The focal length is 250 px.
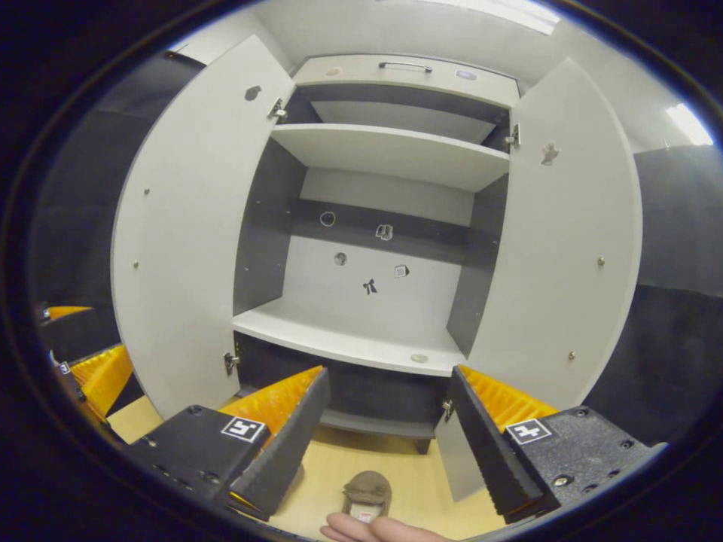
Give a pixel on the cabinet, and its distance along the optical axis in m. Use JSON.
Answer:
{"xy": [373, 316], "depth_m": 0.670}

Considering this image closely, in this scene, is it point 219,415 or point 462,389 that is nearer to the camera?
point 219,415

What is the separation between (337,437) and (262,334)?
0.349 m

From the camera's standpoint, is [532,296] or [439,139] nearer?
[532,296]

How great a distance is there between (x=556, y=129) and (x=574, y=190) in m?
0.120

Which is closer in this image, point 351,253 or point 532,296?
point 532,296

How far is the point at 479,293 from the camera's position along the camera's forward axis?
448mm

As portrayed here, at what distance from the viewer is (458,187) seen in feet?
1.917

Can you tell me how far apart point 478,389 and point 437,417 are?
0.466 m

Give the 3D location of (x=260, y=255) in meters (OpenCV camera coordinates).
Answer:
(-0.244, -0.043, 0.545)

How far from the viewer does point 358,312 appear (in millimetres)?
677

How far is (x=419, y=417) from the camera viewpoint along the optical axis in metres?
0.439

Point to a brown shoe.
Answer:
(367, 489)

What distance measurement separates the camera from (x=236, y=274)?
448 millimetres

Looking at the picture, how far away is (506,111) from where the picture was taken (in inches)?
12.60

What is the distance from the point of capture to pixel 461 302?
0.556 metres

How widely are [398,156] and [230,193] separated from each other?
1.143 feet

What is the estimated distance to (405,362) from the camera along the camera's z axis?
1.298 feet

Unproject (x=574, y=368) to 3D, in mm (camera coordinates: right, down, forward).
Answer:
(186, 99, 132)
